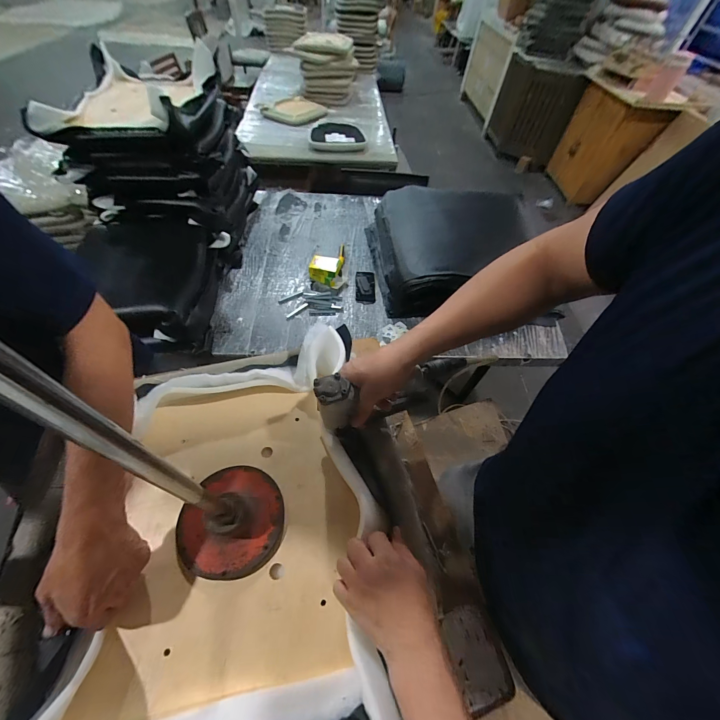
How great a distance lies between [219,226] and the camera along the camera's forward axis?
1179 millimetres

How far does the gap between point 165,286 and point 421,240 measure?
95.8cm

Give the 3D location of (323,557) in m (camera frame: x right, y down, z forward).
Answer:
(-0.052, 0.283, 0.441)

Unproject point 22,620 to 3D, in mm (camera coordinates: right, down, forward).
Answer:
(-403, 311, 365)

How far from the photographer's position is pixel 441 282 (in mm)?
1003

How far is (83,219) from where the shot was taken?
151.8cm

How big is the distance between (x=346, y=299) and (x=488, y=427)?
913 millimetres

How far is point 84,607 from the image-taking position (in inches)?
12.68

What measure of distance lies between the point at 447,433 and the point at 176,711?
3.977ft

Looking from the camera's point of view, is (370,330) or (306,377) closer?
(306,377)

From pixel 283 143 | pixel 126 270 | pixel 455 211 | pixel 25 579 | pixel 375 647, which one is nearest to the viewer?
pixel 375 647

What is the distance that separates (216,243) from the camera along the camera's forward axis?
1.137 metres

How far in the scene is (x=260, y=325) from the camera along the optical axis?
1.103 m

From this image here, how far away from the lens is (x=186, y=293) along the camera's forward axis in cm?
111.1

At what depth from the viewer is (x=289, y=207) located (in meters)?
1.518

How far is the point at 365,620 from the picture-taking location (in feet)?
1.157

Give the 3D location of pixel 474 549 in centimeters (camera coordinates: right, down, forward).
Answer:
(17.3, 28.6, 46.4)

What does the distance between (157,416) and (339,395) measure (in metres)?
0.352

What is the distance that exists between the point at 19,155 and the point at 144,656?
7.714 feet

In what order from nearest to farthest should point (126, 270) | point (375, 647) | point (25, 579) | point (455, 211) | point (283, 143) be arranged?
point (375, 647) → point (25, 579) → point (126, 270) → point (455, 211) → point (283, 143)

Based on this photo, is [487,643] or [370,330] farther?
[370,330]

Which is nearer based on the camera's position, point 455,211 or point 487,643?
point 487,643

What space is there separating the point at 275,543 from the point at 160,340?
801 mm
